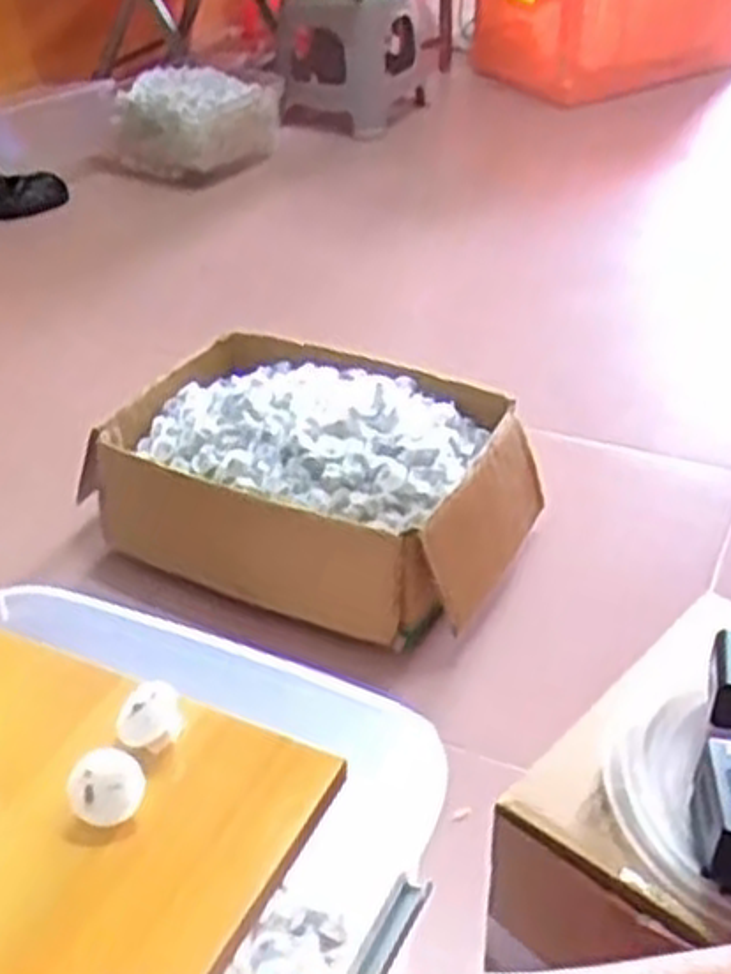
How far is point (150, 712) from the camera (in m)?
0.566
